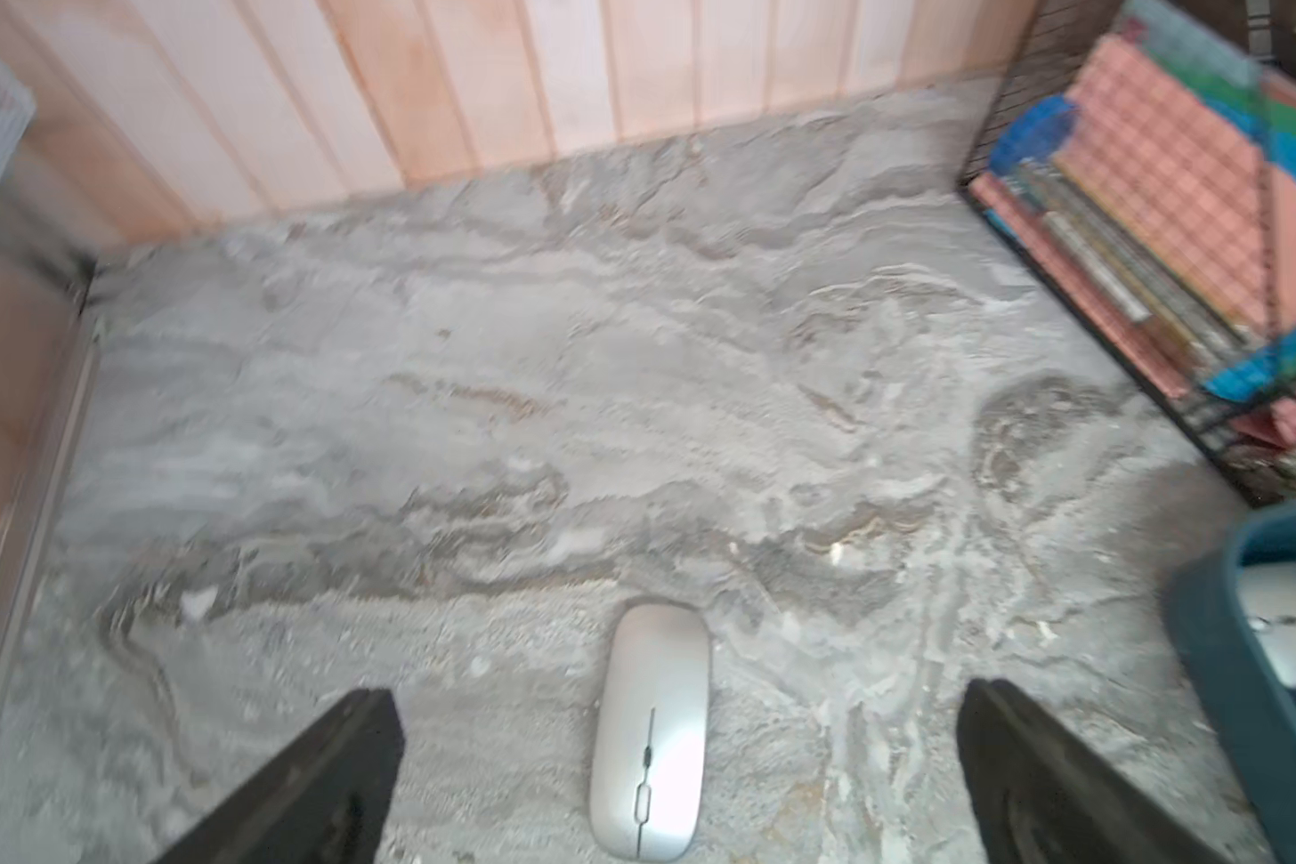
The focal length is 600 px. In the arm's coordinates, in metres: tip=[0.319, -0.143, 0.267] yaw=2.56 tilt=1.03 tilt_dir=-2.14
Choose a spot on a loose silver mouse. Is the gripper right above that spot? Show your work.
Loose silver mouse: pixel (652, 734)
Spot straight below the gripper: (691, 747)
Offset right in the picture: about -0.019 m
Offset up in the picture: about 0.005 m
Picture right, in the arm's axes = (cos(yaw), sin(yaw)) = (cos(2.56), sin(2.56)) = (-0.836, 0.549)
Picture up, in the arm's axes = (-sin(yaw), cos(yaw)) = (-0.549, -0.836)
Move = offset right * picture right + offset up * picture up = -0.019 * (-0.836, 0.549) + 0.005 * (-0.549, -0.836) = (0.013, -0.015) m
Goal = tip + move = (0.319, -0.143) + (0.013, -0.015) = (0.332, -0.158) m
Length of the move = sqrt(0.013^2 + (-0.015)^2) = 0.01985 m
Lined up (within 0.02 m)? 0.01985 < 0.02, so yes
